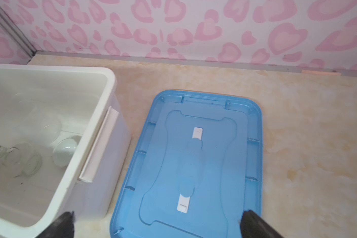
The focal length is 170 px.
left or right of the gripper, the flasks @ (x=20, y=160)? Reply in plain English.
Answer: I'm going with left.
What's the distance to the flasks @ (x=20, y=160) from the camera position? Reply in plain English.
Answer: Roughly 0.379 meters from the viewpoint.
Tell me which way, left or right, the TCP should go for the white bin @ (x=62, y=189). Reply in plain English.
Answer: I'm going with left.
